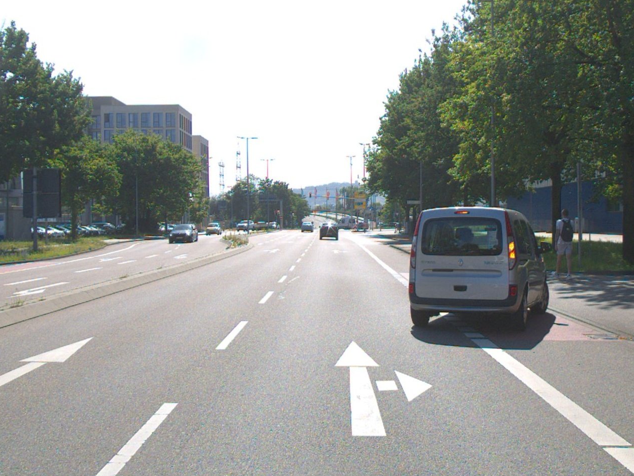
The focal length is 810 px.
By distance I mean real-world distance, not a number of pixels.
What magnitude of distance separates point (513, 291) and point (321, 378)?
417cm

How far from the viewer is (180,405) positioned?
22.7ft

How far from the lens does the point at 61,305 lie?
14548mm

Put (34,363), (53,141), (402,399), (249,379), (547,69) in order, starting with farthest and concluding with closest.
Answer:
(53,141) > (547,69) > (34,363) > (249,379) > (402,399)

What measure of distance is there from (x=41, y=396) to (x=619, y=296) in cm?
1241

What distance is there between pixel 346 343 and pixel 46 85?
140ft

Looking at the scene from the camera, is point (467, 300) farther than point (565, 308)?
No

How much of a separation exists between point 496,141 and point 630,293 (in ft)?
48.1

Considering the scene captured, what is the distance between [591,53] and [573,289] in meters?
19.8

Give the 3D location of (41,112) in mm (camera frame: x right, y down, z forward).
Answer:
(-16129, -7000, 48000)

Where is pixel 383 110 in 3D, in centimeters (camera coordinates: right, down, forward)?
(601, -1099, 7302)

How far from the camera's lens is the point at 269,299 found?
1693cm

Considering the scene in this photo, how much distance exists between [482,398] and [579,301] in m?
9.64

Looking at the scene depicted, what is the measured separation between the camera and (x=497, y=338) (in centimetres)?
1112

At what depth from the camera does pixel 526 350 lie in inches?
396

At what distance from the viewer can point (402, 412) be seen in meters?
6.66

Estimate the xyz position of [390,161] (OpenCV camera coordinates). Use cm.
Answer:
(651, -650, 7179)

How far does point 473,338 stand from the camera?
11.0 metres

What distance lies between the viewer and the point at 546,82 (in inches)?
1251

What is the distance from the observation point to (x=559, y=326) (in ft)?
41.6

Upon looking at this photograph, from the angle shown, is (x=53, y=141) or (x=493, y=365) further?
(x=53, y=141)

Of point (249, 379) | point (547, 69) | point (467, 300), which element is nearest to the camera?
point (249, 379)

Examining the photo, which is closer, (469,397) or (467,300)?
(469,397)
